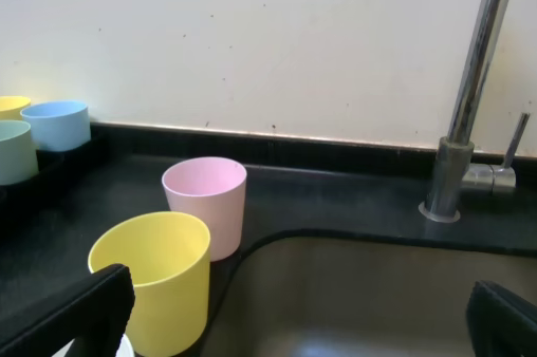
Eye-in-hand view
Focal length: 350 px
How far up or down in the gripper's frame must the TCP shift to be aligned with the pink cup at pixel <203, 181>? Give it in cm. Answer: Down: 9.7 centimeters.
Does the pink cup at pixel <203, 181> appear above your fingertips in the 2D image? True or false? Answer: True.
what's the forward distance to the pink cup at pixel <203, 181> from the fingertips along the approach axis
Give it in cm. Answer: Roughly 22.8 centimeters.
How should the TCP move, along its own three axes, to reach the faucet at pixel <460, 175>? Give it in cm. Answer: Right: 17.3 centimeters / down: 11.1 centimeters / forward: 26.8 centimeters.
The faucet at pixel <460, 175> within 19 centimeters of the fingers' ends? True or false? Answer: False.
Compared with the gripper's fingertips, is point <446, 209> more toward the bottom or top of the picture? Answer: Top.
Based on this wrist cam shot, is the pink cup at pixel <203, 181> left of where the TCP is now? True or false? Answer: True.
